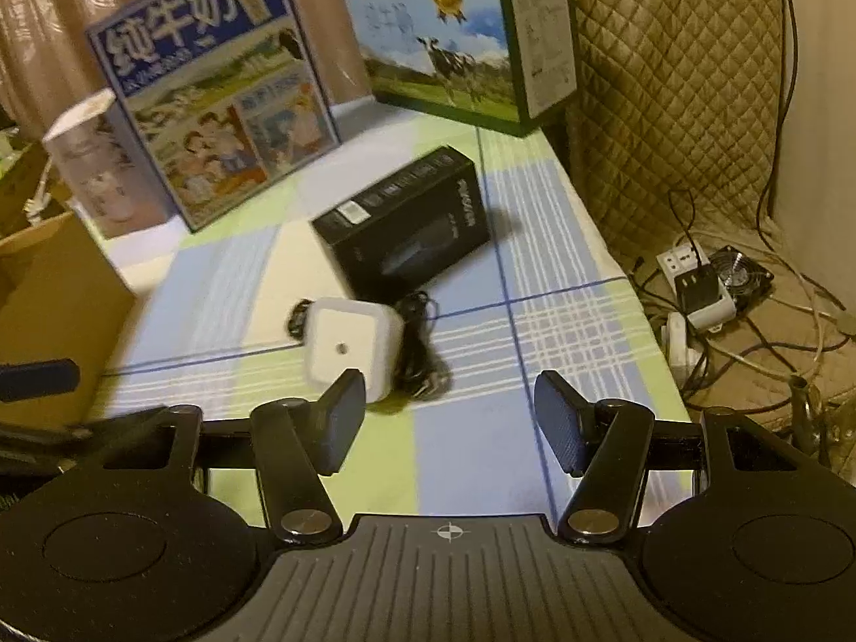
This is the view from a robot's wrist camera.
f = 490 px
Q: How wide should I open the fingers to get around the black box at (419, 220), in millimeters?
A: 87mm
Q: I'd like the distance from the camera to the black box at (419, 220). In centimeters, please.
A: 36.0cm
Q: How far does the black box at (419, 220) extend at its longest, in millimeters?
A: 124mm
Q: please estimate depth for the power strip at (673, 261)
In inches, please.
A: 26.7in
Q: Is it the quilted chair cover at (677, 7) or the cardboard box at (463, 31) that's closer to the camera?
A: the cardboard box
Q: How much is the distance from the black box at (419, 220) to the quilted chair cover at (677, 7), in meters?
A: 0.540m
